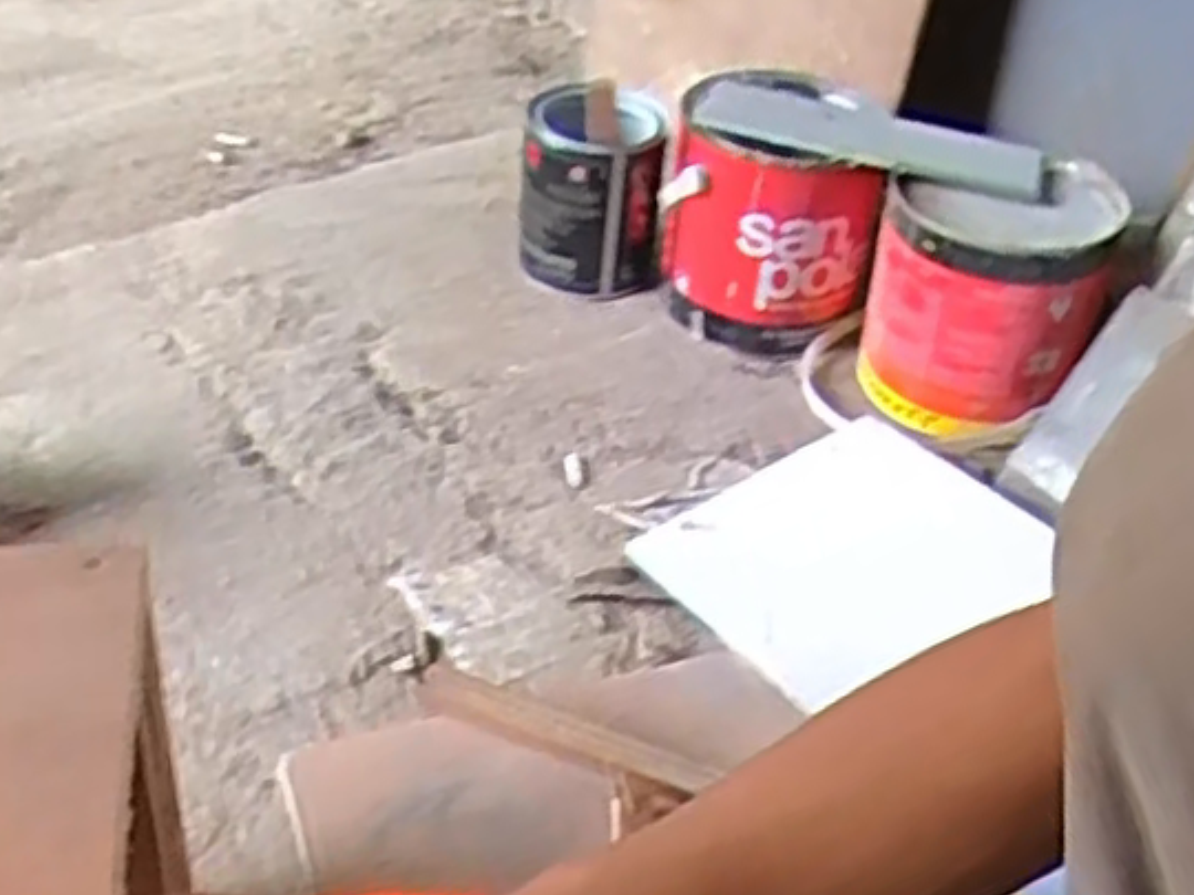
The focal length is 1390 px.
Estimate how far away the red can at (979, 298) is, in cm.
96.8
